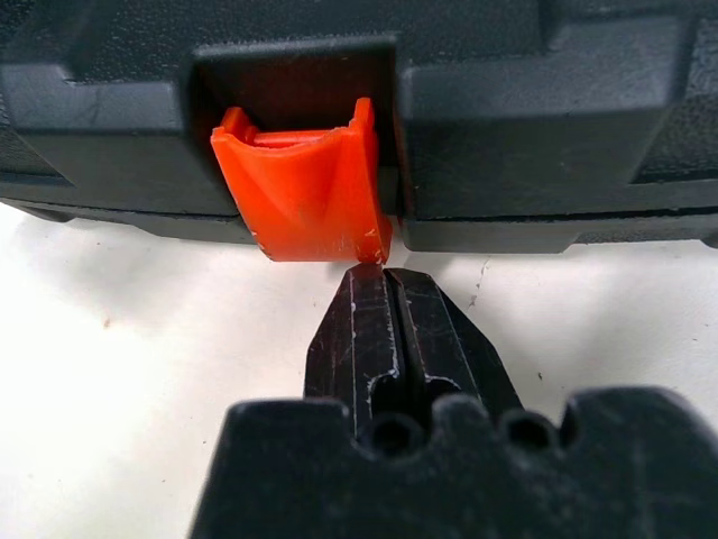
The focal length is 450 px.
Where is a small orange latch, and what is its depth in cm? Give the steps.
Position in the image: (303, 185)
Edges: (232, 191), (376, 180)
Span in the image = √((376 − 232)² + (191 − 180)²) = 144 px
Physical span ≈ 2.7 cm
Distance = focal length × physical span / span in the image = 450 × 2.7 / 144 = 8.4 cm
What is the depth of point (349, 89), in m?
0.071
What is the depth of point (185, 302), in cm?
12.2
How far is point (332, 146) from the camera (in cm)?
7.2
